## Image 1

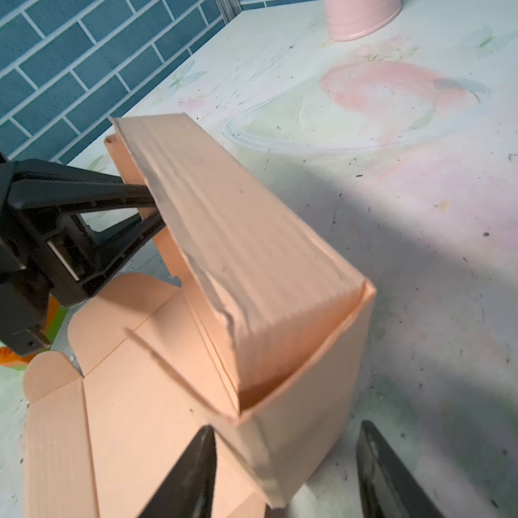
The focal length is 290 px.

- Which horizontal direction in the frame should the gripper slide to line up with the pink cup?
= right
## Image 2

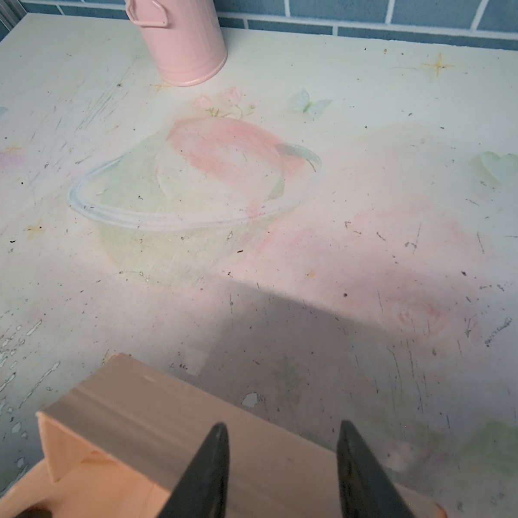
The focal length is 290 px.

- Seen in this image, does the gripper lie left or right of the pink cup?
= right
